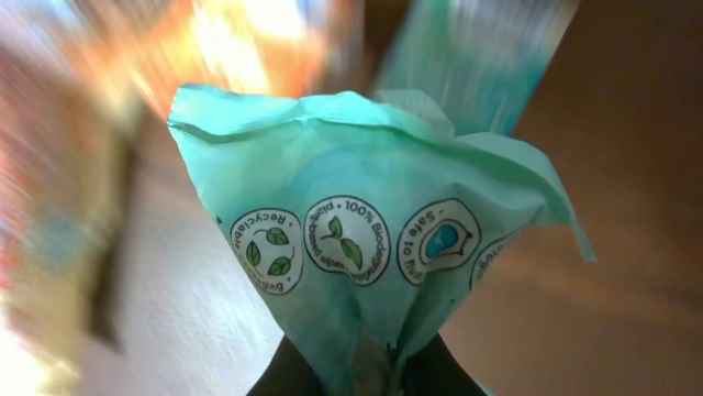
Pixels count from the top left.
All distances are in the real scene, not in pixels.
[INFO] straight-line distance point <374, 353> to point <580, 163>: 14.9 centimetres
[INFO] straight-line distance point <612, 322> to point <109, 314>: 25.2 centimetres
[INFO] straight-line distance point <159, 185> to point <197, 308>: 6.3 centimetres
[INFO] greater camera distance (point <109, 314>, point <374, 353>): Point <109, 314>
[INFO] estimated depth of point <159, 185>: 16.4 centimetres
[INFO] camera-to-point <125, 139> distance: 16.0 centimetres
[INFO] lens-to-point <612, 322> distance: 17.8 centimetres
